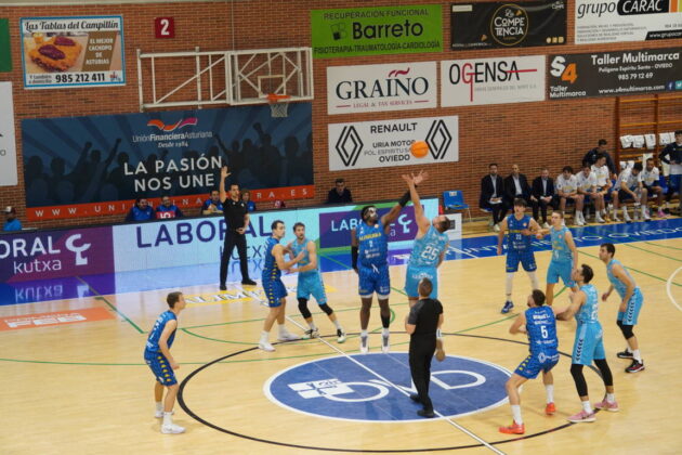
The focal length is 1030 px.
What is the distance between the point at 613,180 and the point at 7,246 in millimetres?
15733

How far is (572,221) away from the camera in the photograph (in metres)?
27.6

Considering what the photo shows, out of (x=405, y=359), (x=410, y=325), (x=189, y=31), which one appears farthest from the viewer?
(x=189, y=31)

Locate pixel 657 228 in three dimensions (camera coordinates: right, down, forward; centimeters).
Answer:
(816, 1, 2648)

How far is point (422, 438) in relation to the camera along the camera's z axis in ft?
41.9

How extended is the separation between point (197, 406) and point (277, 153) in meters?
12.8

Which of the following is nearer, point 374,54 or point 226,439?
point 226,439

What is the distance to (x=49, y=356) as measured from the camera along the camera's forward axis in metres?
16.7

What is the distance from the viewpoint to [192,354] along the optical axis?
54.6 ft

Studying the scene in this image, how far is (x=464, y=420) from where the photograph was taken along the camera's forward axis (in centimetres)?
1331

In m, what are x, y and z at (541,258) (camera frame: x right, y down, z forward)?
(4.56, 0.70, 23.31)

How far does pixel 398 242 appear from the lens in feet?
82.6

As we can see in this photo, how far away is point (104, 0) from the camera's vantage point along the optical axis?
24062 mm

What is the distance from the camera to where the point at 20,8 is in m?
23.5

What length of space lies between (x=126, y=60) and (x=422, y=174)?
11.5 meters

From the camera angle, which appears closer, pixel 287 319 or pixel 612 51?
pixel 287 319

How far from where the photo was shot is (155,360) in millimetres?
12922

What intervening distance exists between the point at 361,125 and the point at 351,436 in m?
14.8

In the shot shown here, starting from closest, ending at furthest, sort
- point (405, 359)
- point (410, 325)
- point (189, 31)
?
point (410, 325), point (405, 359), point (189, 31)

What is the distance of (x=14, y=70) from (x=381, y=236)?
12.3 meters

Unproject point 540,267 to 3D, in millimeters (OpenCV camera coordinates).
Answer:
(4371, 865, 22484)

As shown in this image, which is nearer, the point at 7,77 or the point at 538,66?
the point at 7,77

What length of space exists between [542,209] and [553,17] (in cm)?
534
